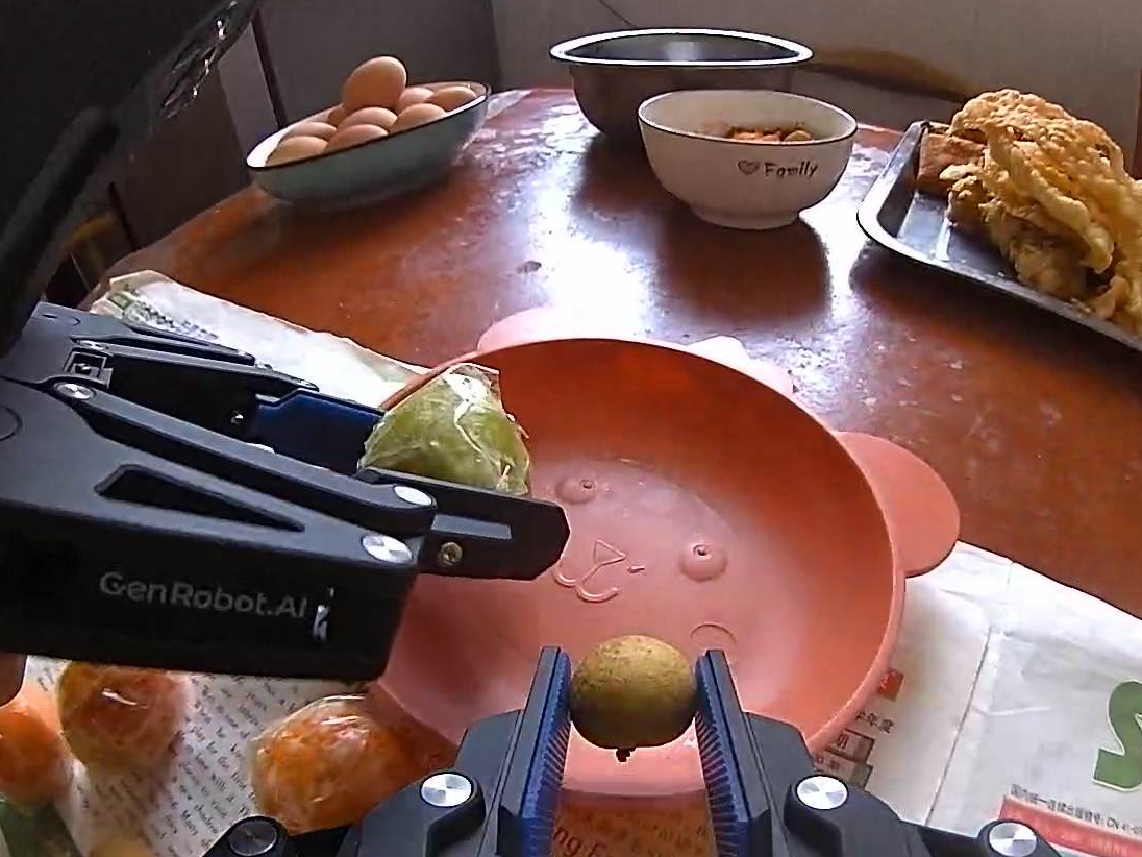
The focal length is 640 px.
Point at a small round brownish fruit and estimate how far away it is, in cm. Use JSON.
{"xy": [635, 691], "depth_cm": 10.8}
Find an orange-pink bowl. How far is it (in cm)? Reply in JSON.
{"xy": [744, 504], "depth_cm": 18.0}
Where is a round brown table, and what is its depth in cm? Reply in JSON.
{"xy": [1004, 410], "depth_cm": 21.4}
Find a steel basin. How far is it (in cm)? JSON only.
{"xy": [681, 71], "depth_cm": 31.9}
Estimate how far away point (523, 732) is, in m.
0.09
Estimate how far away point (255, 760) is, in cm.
11.2
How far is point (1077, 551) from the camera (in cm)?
17.2
